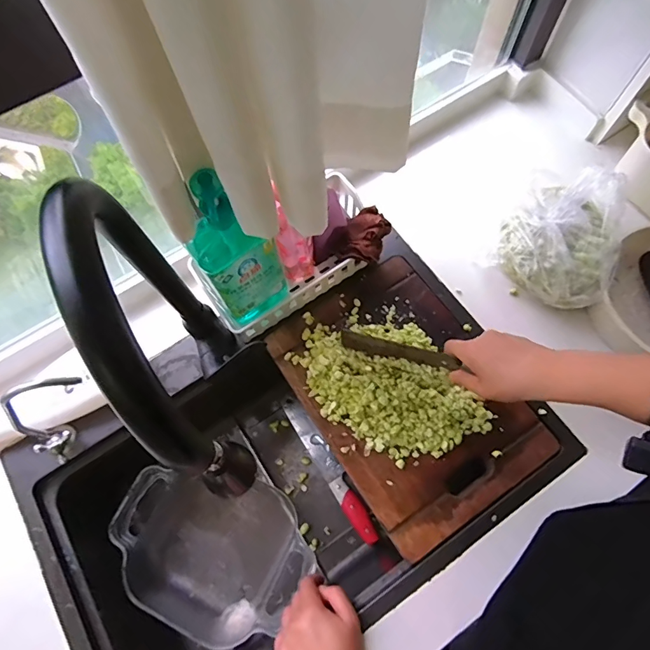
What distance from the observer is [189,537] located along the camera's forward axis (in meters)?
0.74

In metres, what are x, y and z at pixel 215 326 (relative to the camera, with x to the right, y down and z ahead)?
(-0.146, 0.002, 0.569)

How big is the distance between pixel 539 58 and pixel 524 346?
23.76 inches

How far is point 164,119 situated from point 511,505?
0.60 meters

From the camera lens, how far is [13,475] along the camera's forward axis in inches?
23.89

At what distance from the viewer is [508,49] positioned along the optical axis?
75.4 cm

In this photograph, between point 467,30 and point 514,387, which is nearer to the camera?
point 514,387

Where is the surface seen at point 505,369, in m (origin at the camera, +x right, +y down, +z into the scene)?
(0.195, 0.048, 0.458)

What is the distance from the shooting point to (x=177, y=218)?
16.48 inches

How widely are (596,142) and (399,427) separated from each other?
0.63 meters

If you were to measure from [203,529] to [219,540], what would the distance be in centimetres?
3.6

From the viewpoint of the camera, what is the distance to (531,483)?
57.3 centimetres

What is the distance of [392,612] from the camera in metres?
0.52

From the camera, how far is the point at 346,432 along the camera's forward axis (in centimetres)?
59.6

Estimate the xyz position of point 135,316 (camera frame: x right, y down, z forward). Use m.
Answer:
(-0.279, -0.013, 0.625)

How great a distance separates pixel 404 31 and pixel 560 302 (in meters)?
0.43

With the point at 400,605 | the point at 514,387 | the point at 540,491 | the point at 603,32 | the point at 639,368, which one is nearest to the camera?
the point at 639,368

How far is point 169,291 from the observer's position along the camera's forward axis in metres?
0.46

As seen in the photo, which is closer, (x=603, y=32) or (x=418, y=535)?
(x=418, y=535)

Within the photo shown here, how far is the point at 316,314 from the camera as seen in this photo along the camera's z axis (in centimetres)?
65.7

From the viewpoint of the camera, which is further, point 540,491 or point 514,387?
point 540,491

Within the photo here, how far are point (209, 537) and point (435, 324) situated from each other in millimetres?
534

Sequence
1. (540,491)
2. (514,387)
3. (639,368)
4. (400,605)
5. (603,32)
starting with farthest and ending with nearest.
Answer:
(603,32), (540,491), (400,605), (514,387), (639,368)
